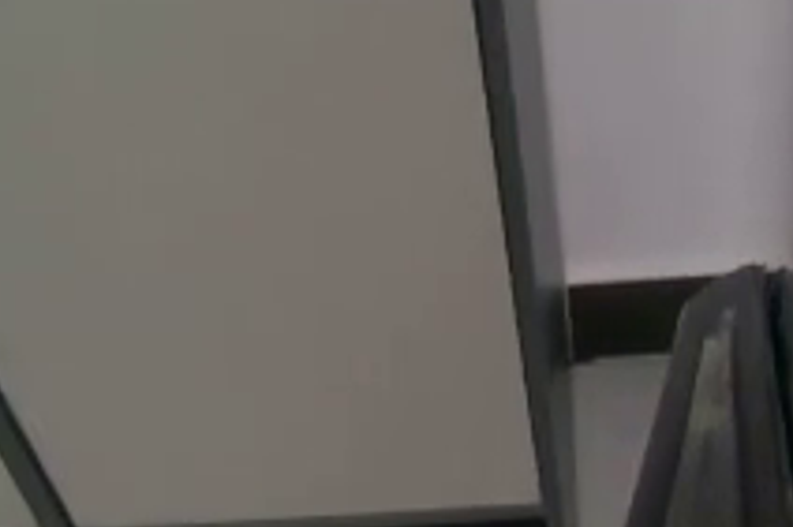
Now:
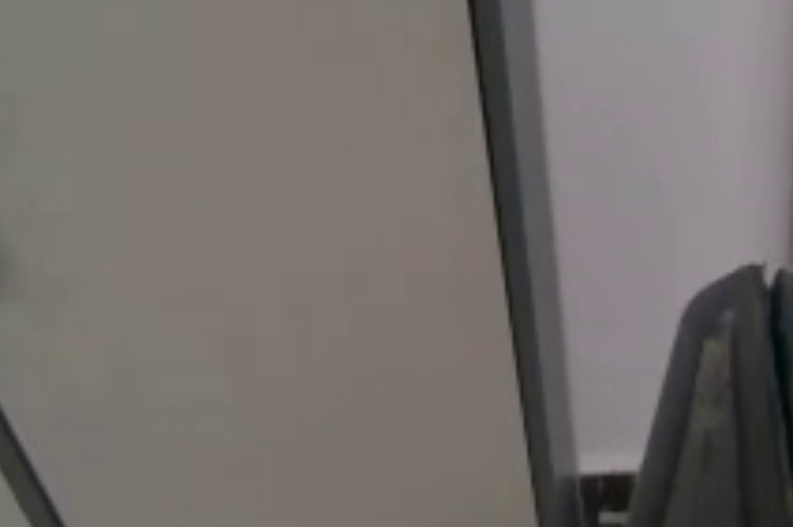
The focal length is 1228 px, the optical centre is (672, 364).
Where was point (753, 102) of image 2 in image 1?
out of view
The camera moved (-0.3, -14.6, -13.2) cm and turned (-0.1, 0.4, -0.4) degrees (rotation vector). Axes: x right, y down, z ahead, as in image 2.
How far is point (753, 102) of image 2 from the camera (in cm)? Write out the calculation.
Match in image 1: out of view, so can't triangulate
Depth by eye: about 79.4 cm
